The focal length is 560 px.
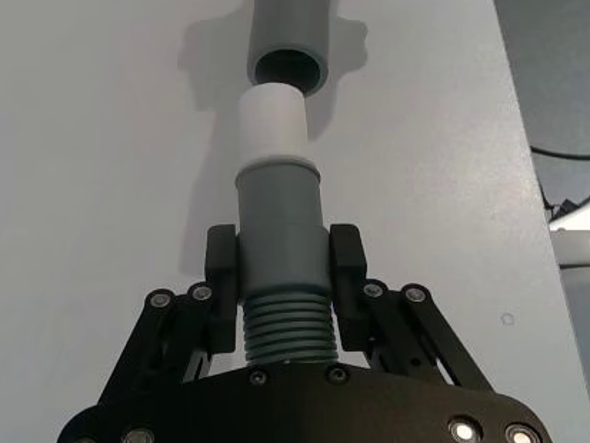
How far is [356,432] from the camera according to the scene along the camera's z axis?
105 mm

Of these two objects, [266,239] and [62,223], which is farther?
[62,223]

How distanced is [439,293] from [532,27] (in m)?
1.354

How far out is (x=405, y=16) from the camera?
31.7 cm

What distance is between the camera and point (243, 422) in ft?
0.351

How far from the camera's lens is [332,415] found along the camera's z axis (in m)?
0.108

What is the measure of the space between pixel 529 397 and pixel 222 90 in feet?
0.683

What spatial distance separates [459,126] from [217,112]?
0.417ft

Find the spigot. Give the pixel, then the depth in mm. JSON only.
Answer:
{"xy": [273, 125], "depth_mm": 176}

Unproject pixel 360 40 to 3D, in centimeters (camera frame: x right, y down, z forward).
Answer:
(3.7, -10.2, 31.2)

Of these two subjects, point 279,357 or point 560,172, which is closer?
point 279,357

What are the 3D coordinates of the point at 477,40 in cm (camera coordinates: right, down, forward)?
(10.2, -10.1, 31.1)

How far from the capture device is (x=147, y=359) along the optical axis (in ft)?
0.443

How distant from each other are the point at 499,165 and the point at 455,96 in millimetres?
44

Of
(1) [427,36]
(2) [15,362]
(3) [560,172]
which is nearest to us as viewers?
(2) [15,362]

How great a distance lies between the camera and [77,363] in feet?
0.785

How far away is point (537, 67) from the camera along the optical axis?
53.60 inches

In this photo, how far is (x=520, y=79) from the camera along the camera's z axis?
4.441ft
